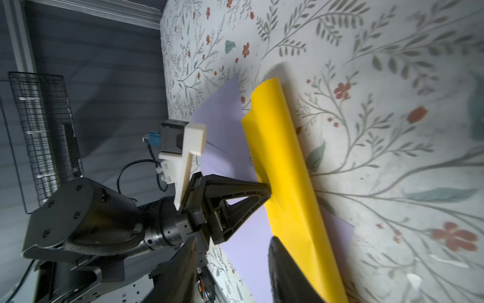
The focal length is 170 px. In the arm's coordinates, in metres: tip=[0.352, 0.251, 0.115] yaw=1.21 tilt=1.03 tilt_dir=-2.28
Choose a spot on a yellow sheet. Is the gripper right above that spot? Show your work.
Yellow sheet: at (293, 208)
Going straight down, the gripper lands at: (336, 199)
Gap right in the image ≈ -0.029 m
Gap up in the image ≈ -0.016 m
Image right, in the arm's axes = (cos(yaw), sin(yaw)) = (cos(1.21), sin(1.21)) = (0.353, 0.936)
Image up, in the arm's axes = (-sin(yaw), cos(yaw)) = (-0.936, 0.353)
Move = gap right · image right + gap up · image up = -0.029 · (0.353, 0.936) + (-0.016) · (-0.936, 0.353) = (0.005, -0.033) m
Target = tip + move = (0.352, 0.251) + (0.005, -0.033) = (0.357, 0.218) m
Distance to move = √(0.005² + (-0.033)²) = 0.033 m
Lined up (within 0.02 m)? 0.033 ≥ 0.02, so no
